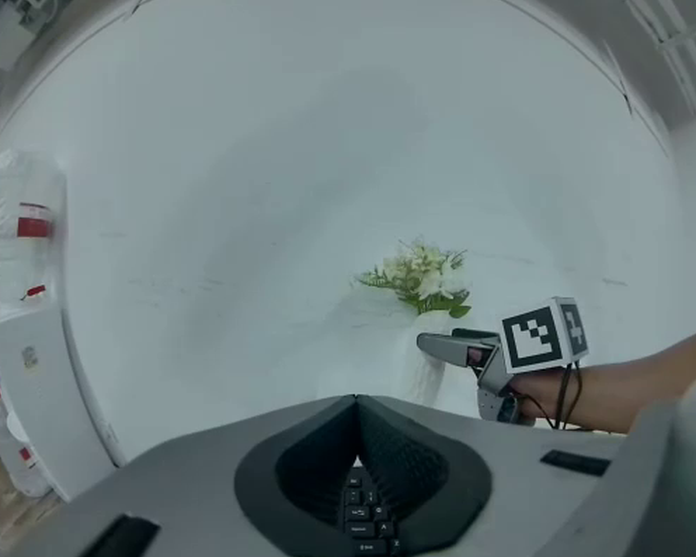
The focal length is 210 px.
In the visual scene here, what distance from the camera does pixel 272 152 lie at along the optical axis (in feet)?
1.33

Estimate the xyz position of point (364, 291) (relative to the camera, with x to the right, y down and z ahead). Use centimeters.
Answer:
(3.3, 2.6, 42.9)

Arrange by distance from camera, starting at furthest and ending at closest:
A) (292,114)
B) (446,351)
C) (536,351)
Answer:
1. (292,114)
2. (446,351)
3. (536,351)

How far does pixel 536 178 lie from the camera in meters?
0.42

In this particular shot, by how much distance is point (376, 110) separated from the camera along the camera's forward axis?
1.321 feet

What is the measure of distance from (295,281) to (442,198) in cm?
36.0

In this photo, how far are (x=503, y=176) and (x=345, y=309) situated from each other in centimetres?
50.0

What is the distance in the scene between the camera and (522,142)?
414 mm

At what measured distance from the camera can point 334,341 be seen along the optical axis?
434mm

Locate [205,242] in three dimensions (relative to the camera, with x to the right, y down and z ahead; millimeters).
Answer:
(-308, -80, 413)

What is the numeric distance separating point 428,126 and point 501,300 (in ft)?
1.47

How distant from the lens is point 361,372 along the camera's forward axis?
1.436 ft

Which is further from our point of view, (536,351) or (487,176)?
(487,176)

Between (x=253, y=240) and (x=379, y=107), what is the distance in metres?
0.40

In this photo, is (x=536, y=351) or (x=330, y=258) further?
(x=330, y=258)

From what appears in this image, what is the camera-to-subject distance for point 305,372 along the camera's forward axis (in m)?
0.43

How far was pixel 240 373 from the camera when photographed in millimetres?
432
